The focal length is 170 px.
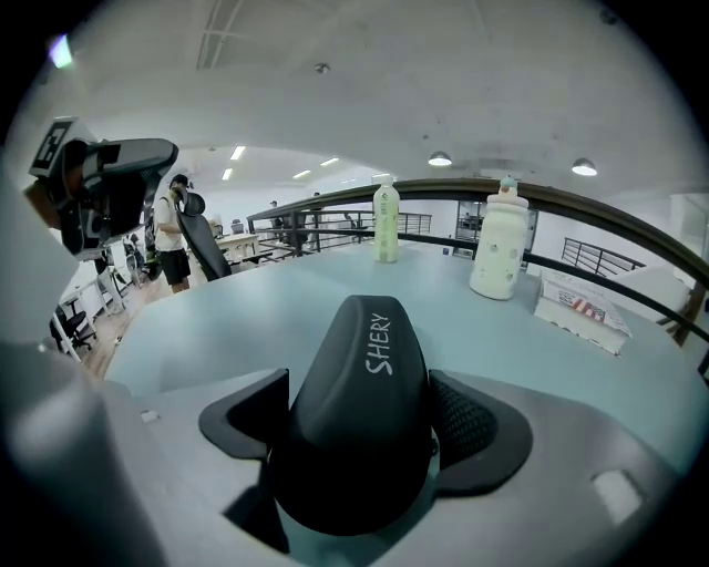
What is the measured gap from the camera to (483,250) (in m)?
0.226

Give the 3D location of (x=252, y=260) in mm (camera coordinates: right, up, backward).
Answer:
(-805, 215, -1185)

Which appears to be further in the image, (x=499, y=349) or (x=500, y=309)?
(x=500, y=309)

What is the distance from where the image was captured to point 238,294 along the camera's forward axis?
29.0cm

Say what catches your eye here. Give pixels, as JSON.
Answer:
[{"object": "case", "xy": [371, 331]}]

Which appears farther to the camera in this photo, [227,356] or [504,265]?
[504,265]

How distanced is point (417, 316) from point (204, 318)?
322 millimetres

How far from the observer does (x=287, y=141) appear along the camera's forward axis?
2261mm

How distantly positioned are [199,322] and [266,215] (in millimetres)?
1961

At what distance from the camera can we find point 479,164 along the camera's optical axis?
4.124m

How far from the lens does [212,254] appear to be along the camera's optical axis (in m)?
0.741

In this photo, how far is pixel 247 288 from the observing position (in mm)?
314

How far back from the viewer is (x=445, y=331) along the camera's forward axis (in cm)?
17.6

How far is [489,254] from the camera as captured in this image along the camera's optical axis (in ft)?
0.713

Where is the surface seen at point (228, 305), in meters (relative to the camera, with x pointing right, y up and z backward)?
(-0.220, -0.030, -0.252)

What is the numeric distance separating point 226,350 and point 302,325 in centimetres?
9.5

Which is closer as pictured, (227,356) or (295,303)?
(227,356)

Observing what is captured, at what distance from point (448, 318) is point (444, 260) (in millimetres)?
319
